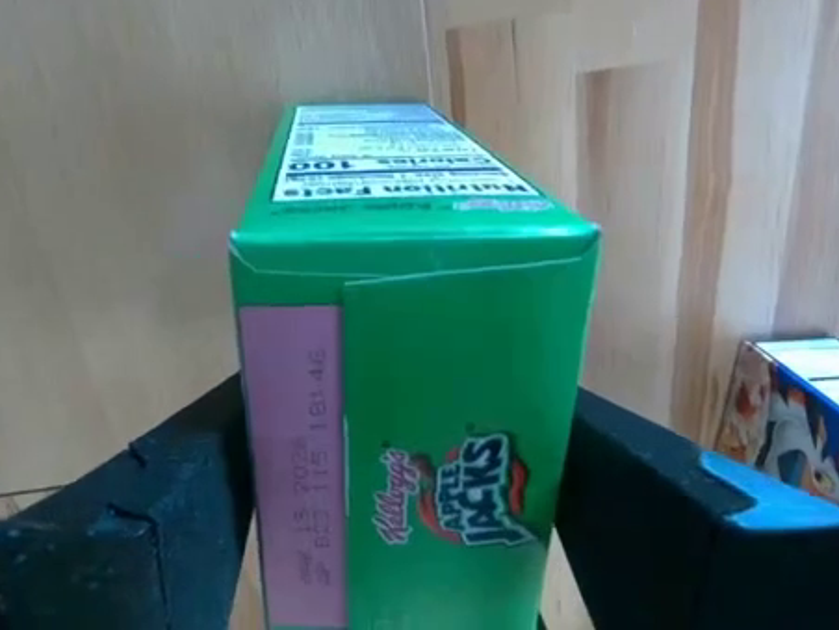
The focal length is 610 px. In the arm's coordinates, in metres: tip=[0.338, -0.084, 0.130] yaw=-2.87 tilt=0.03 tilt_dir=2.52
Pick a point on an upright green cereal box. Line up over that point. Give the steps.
Upright green cereal box: at (411, 389)
Where the gripper would land: (401, 401)
Error right in the picture ≈ -0.002 m
Error up in the picture ≈ 0.018 m
Picture right, in the arm's axes = (cos(yaw), sin(yaw)) = (cos(-2.87), sin(-2.87)) = (-0.963, -0.268)
Picture up, in the arm's axes = (-sin(yaw), cos(yaw)) = (0.268, -0.963)
Move = error right × picture right + error up × picture up = -0.002 × (-0.963, -0.268) + 0.018 × (0.268, -0.963) = (0.007, -0.017) m
Target = tip + move = (0.338, -0.084) + (0.007, -0.017) = (0.345, -0.101) m
Distance to move = √(0.007² + (-0.017)²) = 0.018 m
Lined up to begin with (within 0.02 m)? 0.018 < 0.02, so yes
